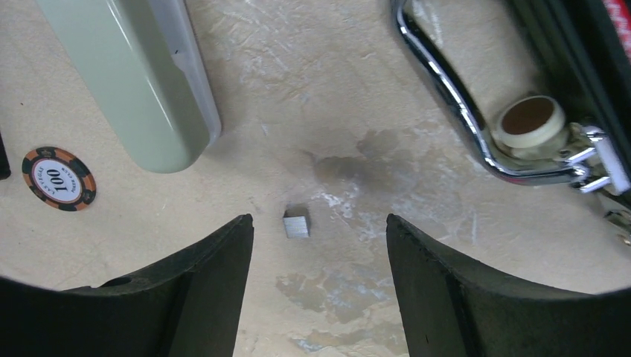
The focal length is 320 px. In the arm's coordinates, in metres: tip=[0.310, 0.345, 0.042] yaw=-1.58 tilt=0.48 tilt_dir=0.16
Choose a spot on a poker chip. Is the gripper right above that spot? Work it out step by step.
Poker chip: pixel (58, 176)
Going straight down, the gripper lands at: (322, 211)
Gap right in the image ≈ -0.149 m
Gap up in the image ≈ 0.017 m
Image right, in the arm's axes = (cos(yaw), sin(yaw)) = (cos(-1.58), sin(-1.58)) = (-0.009, -1.000)
Image up, in the arm's axes = (-sin(yaw), cos(yaw)) = (1.000, -0.009)
Move = gap right * image right + gap up * image up = -0.149 * (-0.009, -1.000) + 0.017 * (1.000, -0.009) = (0.018, 0.149) m
New position = tip + move = (0.310, 0.345) + (0.018, 0.149) = (0.328, 0.494) m
Length of the move = sqrt(0.018^2 + 0.149^2) = 0.150 m
Lined up (within 0.02 m)? 0.150 >= 0.02, so no
